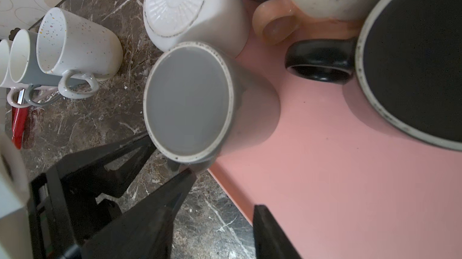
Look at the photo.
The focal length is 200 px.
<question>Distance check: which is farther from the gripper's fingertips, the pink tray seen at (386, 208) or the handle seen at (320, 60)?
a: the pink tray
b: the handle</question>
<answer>a</answer>
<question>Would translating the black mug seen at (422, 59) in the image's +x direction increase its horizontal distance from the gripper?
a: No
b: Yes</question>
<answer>b</answer>
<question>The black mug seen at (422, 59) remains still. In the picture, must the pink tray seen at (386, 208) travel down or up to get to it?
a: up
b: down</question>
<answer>a</answer>
